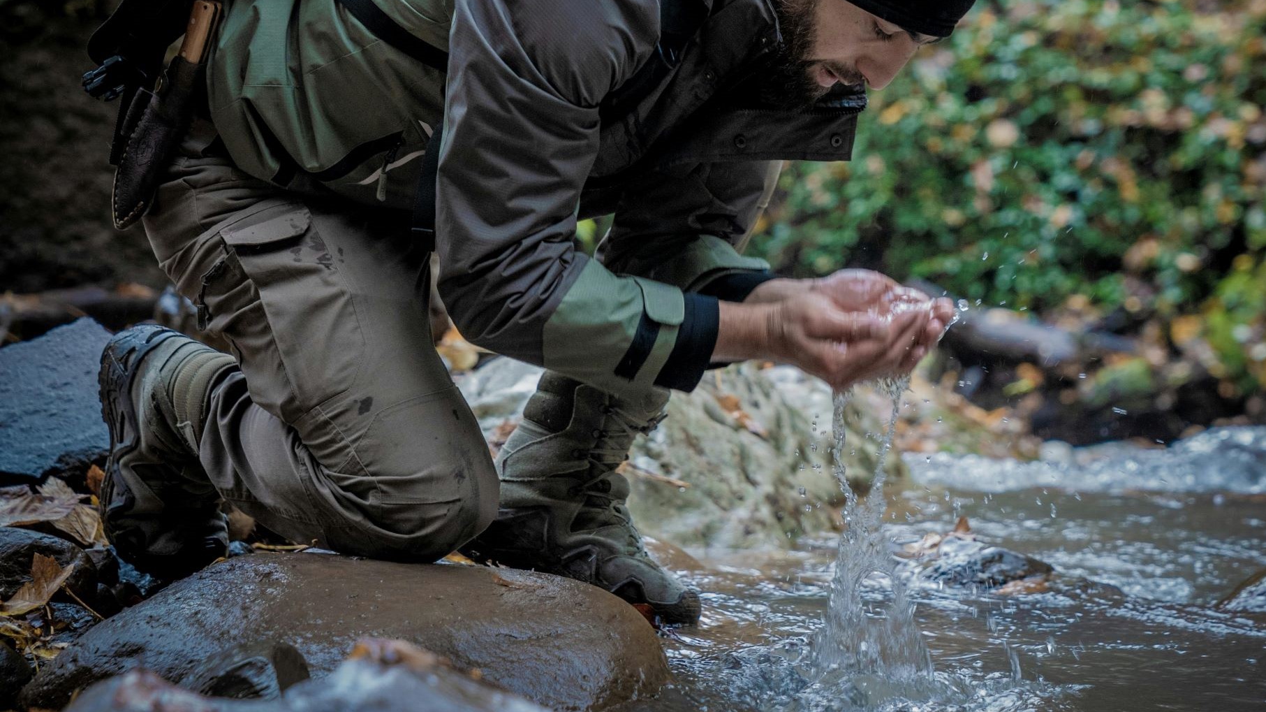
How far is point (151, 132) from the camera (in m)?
2.867
